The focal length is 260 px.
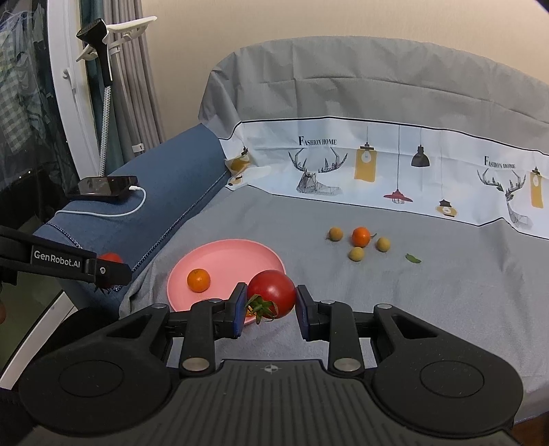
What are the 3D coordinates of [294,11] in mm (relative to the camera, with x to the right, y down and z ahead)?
(79, -777, 664)

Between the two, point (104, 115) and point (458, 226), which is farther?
point (104, 115)

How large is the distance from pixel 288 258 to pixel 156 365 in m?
0.436

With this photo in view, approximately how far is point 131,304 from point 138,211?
0.556ft

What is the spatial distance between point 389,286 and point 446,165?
1.560ft

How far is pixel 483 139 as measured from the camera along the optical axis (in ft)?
1.832

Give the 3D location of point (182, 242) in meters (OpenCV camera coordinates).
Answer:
(-0.186, 0.025, 0.508)

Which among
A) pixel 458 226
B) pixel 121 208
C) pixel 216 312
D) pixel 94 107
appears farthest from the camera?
pixel 94 107

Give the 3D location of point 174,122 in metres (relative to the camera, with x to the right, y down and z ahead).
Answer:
(-0.467, -0.510, 1.088)

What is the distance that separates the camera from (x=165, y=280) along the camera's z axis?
0.423m

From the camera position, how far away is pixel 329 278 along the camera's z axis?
1.418 ft

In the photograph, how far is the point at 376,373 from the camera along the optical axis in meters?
0.052

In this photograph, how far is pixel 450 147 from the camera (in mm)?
602

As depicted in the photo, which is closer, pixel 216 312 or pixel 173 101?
pixel 216 312

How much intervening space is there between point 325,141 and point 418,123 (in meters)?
0.296

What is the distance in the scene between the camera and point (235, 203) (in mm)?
645

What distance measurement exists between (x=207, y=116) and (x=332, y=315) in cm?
86.0

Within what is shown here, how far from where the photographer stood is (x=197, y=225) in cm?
55.7

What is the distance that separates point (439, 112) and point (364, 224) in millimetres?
454

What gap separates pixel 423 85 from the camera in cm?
57.9

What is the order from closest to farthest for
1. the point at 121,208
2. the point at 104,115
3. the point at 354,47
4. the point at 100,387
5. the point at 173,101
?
the point at 100,387 → the point at 121,208 → the point at 354,47 → the point at 104,115 → the point at 173,101

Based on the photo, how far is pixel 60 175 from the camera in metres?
1.484

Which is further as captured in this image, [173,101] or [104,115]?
[173,101]
